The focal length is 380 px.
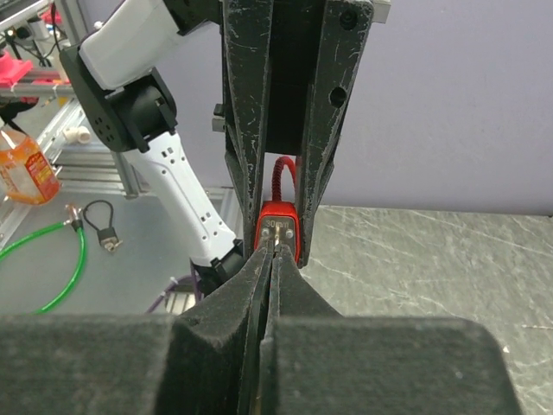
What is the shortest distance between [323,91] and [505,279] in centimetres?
72.2

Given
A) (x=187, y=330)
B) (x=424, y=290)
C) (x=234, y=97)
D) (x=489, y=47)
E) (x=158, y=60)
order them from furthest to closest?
(x=424, y=290) → (x=489, y=47) → (x=158, y=60) → (x=234, y=97) → (x=187, y=330)

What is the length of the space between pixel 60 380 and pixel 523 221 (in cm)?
98.9

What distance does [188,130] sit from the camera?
0.787m

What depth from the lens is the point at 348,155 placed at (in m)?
0.794

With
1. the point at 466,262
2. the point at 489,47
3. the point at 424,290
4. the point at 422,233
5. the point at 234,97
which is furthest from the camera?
the point at 422,233

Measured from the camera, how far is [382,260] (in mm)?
750

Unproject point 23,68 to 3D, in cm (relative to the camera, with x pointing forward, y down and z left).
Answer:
(121.4, -44.4, 80.9)

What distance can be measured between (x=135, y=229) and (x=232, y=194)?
223 millimetres

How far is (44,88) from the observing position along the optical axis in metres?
1.171

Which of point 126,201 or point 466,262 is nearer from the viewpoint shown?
point 466,262

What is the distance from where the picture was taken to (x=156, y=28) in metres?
0.330

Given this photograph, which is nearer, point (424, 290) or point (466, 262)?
point (424, 290)

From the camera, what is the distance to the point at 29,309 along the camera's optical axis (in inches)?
26.04

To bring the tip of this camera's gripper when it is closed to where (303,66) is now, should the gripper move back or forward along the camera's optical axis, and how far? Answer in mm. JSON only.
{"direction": "forward", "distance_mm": 36}

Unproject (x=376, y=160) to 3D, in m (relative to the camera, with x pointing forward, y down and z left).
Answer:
(0.800, -0.101, -0.215)

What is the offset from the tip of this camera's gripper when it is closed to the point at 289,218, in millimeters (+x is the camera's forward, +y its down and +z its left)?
(12, -13, -6)

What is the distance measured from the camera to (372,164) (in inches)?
31.80

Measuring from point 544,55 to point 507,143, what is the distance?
18.3 cm

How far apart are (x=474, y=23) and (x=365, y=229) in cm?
42.8

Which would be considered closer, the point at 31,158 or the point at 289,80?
the point at 289,80

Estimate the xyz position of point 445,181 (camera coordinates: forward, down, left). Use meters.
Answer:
(0.829, -0.059, -0.380)

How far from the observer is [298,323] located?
0.033 meters

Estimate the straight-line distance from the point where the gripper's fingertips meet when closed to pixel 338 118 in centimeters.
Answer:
7.1

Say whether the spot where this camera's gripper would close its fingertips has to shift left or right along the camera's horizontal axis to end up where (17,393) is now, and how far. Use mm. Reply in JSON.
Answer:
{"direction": "left", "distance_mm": 20}

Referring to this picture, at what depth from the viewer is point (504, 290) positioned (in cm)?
70.1

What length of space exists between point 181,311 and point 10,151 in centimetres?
46.1
